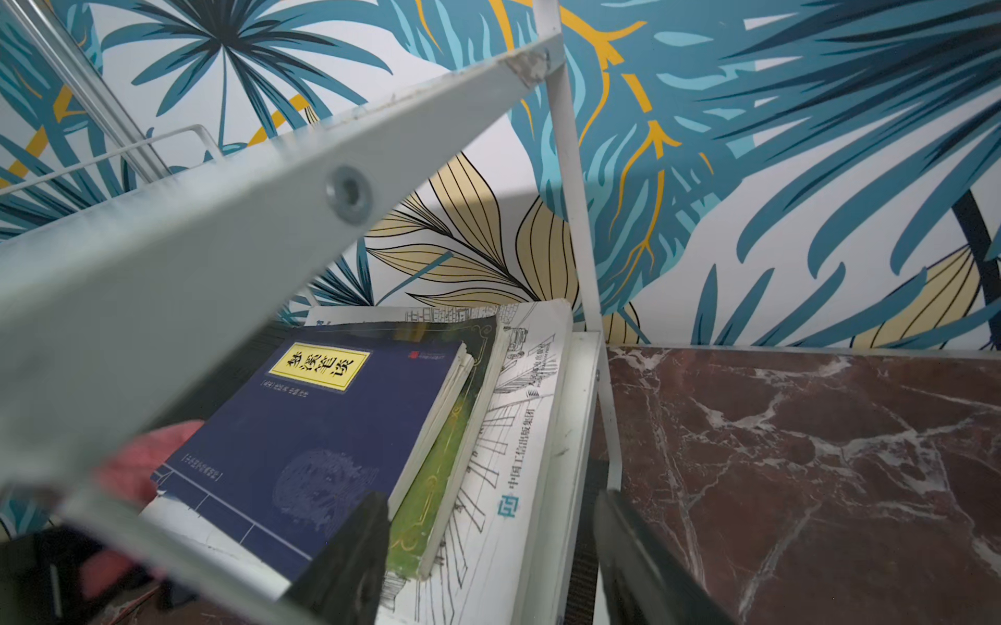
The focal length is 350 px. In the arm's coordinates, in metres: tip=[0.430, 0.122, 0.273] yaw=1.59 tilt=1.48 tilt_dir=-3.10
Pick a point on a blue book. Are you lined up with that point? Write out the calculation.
Blue book: pixel (325, 433)
Where the gripper would land if it went straight down: below the picture
Gap right in the picture ≈ -0.118 m
Gap up in the picture ≈ 0.087 m
Picture right, in the arm's axes = (cos(yaw), sin(yaw)) = (cos(1.59), sin(1.59)) = (-0.019, 1.000)
Picture up, in the arm's axes = (-sin(yaw), cos(yaw)) = (-1.000, -0.019)
Move = gap right × picture right + gap up × picture up = -0.118 × (-0.019, 1.000) + 0.087 × (-1.000, -0.019) = (-0.085, -0.120) m
Target = tip + move = (0.430, 0.122) + (-0.085, -0.120) = (0.345, 0.002) m
Distance to move = √((-0.085)² + (-0.120)²) = 0.147 m
Lined up (within 0.02 m)? 0.147 ≥ 0.02, so no
